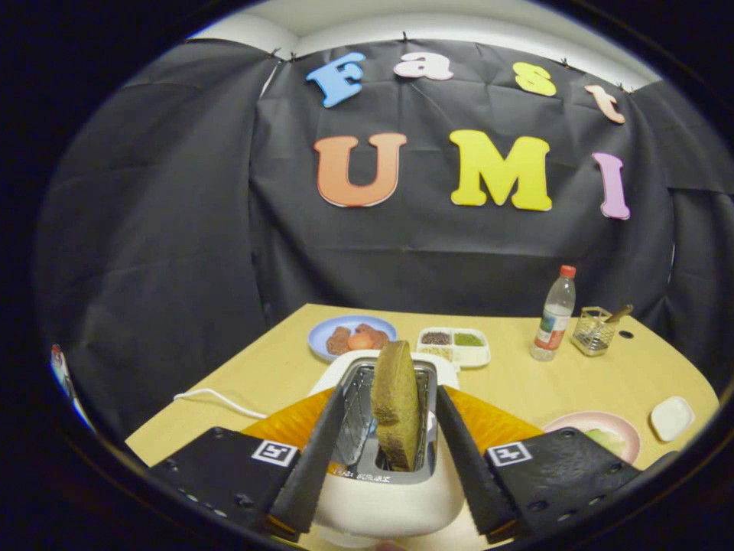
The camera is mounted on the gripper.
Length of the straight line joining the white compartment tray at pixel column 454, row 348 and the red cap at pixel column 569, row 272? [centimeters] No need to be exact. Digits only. 30
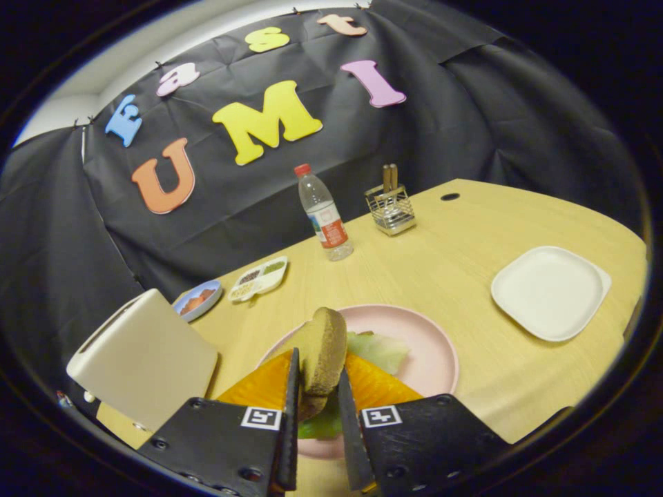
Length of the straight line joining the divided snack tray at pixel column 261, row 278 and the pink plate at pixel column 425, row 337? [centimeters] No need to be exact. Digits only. 43
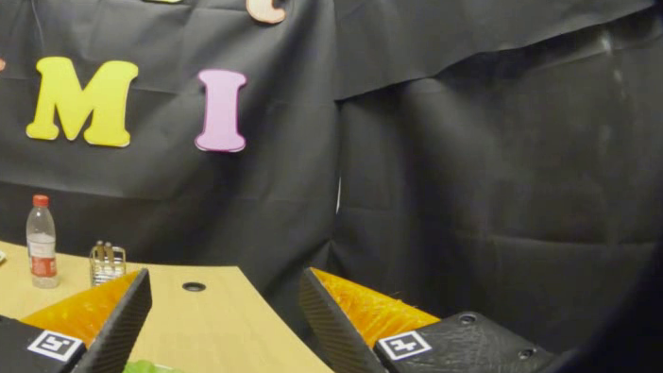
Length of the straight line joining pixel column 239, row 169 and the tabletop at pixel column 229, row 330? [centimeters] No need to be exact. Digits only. 65
